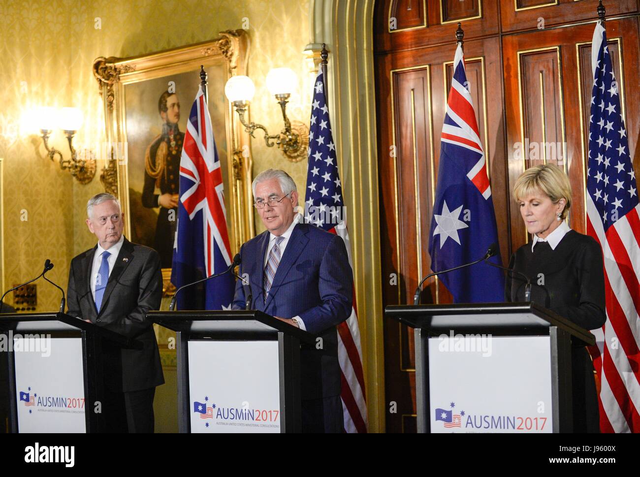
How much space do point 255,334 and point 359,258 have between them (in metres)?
2.48

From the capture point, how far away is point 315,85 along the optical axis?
529cm

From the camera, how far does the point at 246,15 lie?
6059mm

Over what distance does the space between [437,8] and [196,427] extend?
3704 millimetres

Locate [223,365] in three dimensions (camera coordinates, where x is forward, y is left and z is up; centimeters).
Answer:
(315, 41, -54)

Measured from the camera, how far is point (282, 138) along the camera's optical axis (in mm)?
5742

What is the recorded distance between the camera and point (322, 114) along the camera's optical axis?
5262 millimetres

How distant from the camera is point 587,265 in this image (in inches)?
126

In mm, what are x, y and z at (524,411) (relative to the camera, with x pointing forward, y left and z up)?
(2627, -721, -610)

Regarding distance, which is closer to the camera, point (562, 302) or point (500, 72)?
point (562, 302)

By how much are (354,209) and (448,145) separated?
3.14 feet

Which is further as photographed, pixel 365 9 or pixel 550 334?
pixel 365 9

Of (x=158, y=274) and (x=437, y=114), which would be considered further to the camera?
(x=437, y=114)

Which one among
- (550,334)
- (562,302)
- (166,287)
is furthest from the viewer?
(166,287)

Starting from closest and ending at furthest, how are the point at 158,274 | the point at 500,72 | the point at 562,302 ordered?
1. the point at 562,302
2. the point at 158,274
3. the point at 500,72

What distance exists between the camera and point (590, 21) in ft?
16.2

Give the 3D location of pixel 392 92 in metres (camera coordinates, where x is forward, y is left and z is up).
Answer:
(5.67, -0.55, 1.11)

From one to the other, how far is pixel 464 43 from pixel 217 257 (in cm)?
239

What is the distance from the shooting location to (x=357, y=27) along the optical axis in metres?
5.67

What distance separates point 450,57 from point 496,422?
3.43 metres

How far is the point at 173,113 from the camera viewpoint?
6.43m

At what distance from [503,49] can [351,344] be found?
2335 millimetres

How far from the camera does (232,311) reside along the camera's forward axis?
2.99m
